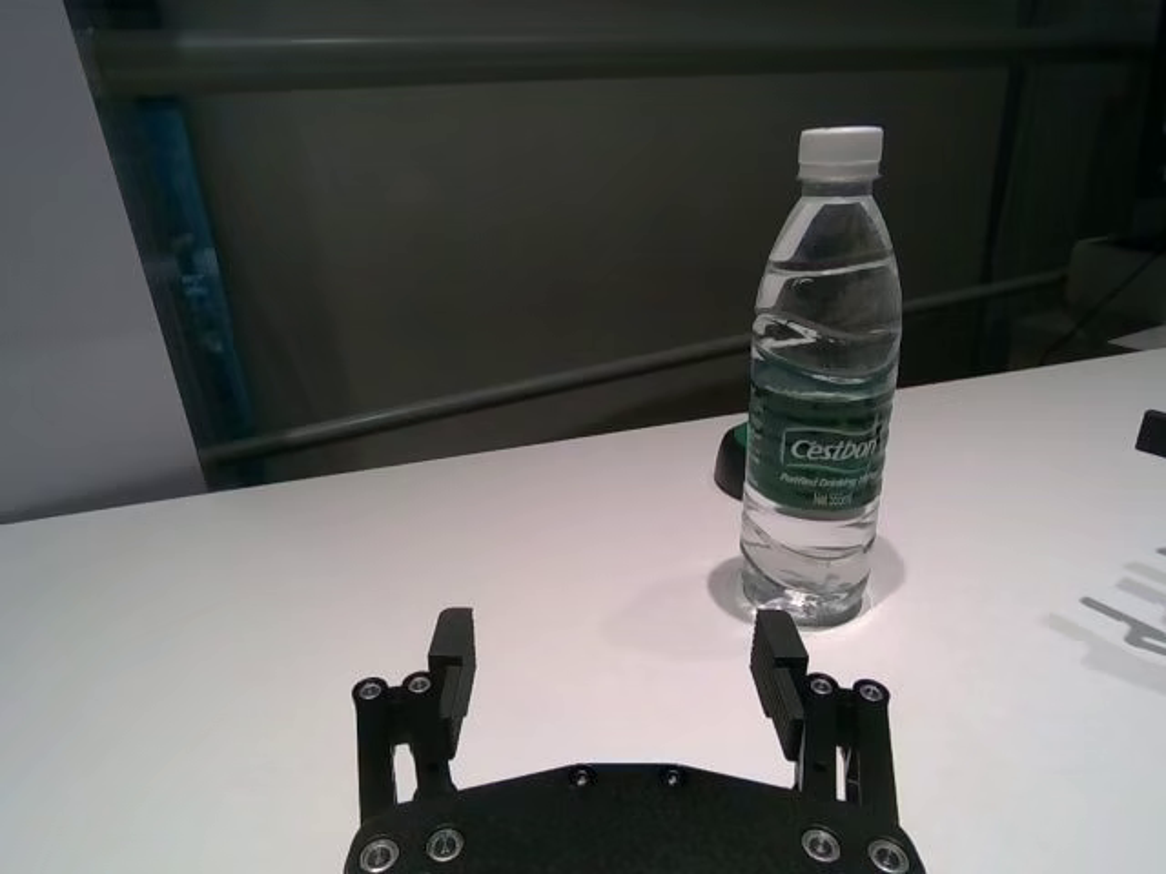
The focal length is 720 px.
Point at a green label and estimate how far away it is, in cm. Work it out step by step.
Pixel: (815, 450)
Edges: (749, 447), (882, 455)
Size in pixels = √((882 − 749)² + (455 − 447)²) = 133 px
True size ≈ 5.8 cm
Depth = focal length × true size / size in pixels = 720 × 5.8 / 133 = 31.4 cm
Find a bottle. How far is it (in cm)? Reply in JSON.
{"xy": [828, 326], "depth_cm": 29.6}
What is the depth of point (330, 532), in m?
0.475
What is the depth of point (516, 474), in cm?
53.5
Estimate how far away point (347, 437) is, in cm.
77.3
